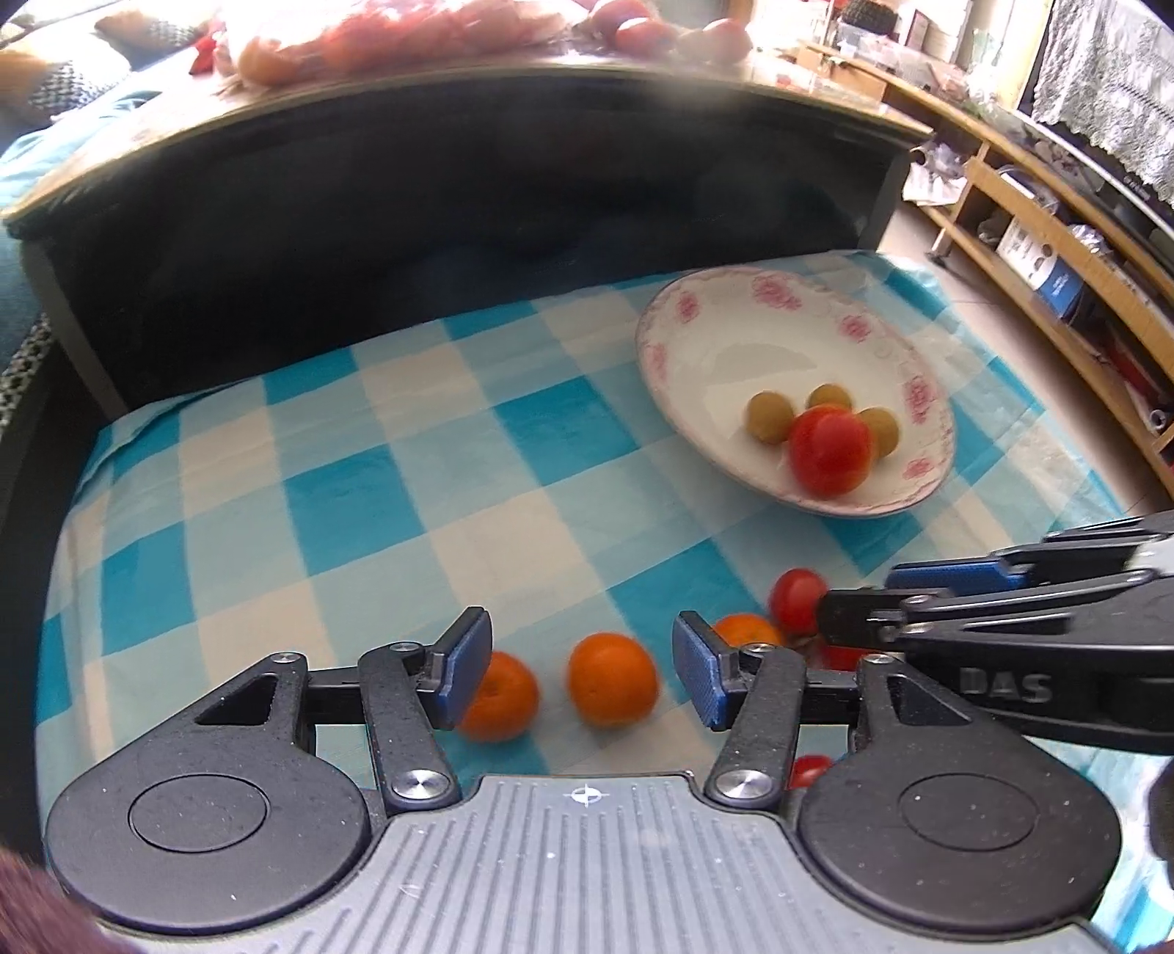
**Question:** If the red tomato at (829,442) started tipping sideways toward the small fruit at (613,684), which side of the red tomato at (829,442), left or right as the camera sees it, would need a brace?
**Answer:** left

**Question:** If this image were projected onto a thin screen and watched from behind the screen, would the small fruit at (613,684) appear to the left or right of the red tomato at (829,442)?
**Answer:** right

